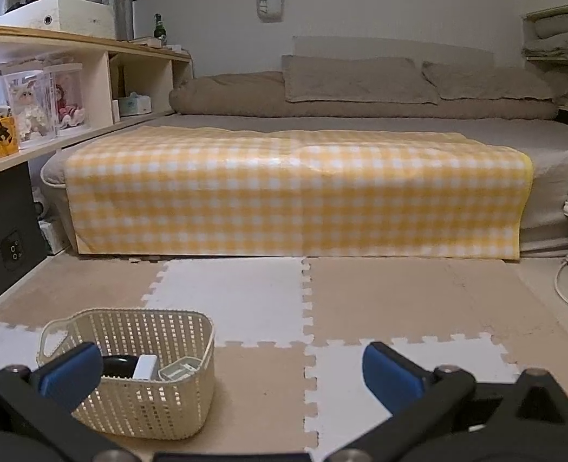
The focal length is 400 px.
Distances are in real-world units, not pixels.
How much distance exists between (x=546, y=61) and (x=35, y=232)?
2.525 metres

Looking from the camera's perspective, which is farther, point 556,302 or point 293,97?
point 293,97

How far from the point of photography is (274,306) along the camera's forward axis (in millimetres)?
656

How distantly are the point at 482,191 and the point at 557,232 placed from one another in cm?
26.6

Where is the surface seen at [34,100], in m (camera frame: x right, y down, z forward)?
(-0.634, -0.347, 0.859)

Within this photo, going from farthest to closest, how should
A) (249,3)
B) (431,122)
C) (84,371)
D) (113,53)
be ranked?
(249,3), (431,122), (113,53), (84,371)

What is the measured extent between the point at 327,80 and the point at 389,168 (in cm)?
123.3

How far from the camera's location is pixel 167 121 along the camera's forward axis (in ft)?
5.173

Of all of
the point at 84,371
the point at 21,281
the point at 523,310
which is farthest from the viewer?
the point at 21,281

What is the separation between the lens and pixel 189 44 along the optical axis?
200.4 centimetres

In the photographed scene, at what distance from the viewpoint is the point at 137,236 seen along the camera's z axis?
818mm

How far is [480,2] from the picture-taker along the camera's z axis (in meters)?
1.859

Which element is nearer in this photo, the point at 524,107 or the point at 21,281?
the point at 21,281

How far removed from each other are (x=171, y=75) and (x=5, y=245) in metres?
1.317

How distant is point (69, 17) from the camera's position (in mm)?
868

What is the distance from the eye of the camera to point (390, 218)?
77.7cm

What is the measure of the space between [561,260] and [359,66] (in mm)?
1445

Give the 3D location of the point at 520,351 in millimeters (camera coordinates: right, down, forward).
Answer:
(353, 170, 501)

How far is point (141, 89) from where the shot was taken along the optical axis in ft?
5.689

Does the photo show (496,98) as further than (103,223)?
Yes

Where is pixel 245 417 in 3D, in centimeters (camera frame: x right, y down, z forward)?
(-4.0, 21.2, 42.4)

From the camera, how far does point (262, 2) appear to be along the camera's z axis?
1873 mm

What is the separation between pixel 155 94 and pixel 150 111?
0.554 feet
